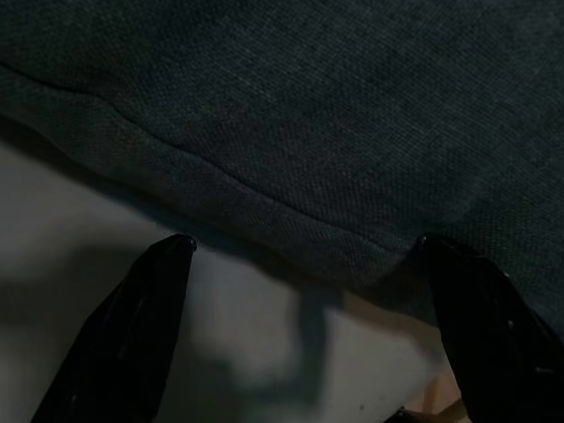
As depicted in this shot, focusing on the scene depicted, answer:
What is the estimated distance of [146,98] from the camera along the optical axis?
79mm

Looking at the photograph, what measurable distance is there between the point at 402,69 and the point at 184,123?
1.80 inches

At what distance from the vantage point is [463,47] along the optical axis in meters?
0.075

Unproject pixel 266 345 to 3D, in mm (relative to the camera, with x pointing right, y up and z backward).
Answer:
(-7, -59, -170)

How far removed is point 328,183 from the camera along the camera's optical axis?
0.090 meters

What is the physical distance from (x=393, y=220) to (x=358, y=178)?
0.056 ft

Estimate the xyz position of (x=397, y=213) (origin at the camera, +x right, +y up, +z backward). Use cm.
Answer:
(2.9, 0.0, -9.5)

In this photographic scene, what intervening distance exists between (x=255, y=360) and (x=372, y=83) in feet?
0.432

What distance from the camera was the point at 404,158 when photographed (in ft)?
0.275

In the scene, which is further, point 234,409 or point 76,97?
point 234,409

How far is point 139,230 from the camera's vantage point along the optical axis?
0.137 m

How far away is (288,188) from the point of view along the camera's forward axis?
0.299 ft

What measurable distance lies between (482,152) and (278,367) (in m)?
0.127

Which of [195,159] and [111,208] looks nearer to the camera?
[195,159]

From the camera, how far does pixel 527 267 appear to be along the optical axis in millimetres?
104

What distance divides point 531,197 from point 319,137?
55 millimetres

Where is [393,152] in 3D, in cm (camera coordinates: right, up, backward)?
(2.4, 1.3, -8.3)

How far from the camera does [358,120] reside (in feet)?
0.263

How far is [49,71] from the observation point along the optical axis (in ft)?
0.254

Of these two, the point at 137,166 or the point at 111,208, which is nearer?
the point at 137,166

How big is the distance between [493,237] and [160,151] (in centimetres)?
8.6
